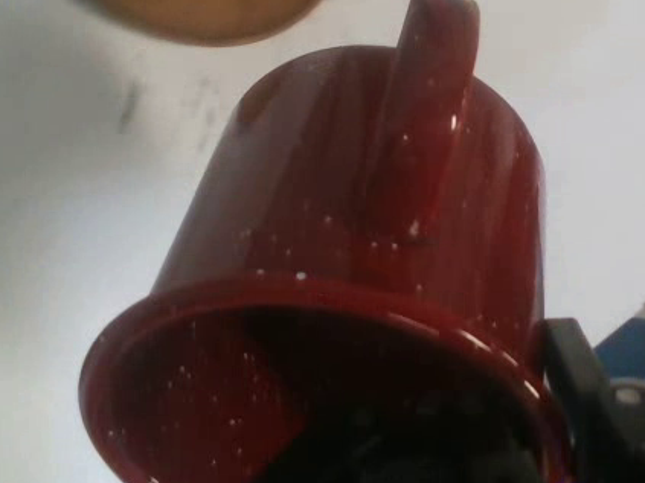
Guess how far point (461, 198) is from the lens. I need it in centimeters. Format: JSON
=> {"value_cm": 16.4}
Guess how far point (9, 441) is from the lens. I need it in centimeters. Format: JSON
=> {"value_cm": 37.2}
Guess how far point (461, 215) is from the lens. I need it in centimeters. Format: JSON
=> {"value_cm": 16.1}
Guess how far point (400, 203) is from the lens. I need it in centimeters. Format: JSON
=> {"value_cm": 14.9}
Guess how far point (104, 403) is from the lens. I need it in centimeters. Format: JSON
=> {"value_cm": 17.0}
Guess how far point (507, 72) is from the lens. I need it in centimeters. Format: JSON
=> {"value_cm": 47.0}
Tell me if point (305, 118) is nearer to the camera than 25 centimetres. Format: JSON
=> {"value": true}
